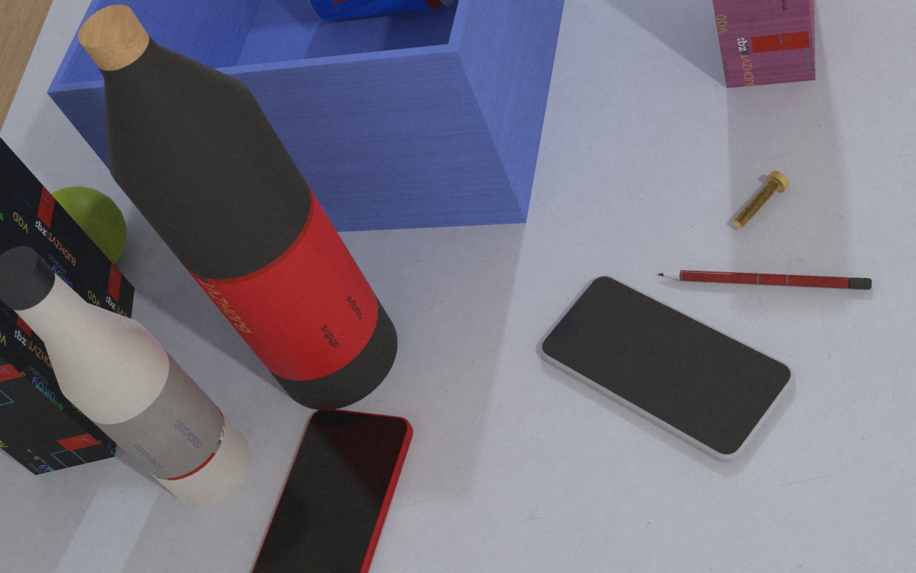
Roughly how far is the bottle at column 238, row 215 from the pen at column 771, row 279 in the actual scene?
33.6 centimetres
Roughly how far is the bolt at column 762, row 198 from the phone at column 668, row 367 in the actual scene?
13.9 centimetres
Roughly how far is point column 728, row 341 from point column 449, row 11 in the actual scene?
41.7 centimetres
Roughly how far is point column 172, row 379 from point column 300, row 453 in the actual scene?
10.9 centimetres
Roughly how far is point column 751, row 195 from point column 121, row 225 in the actual scene?
47.8 centimetres
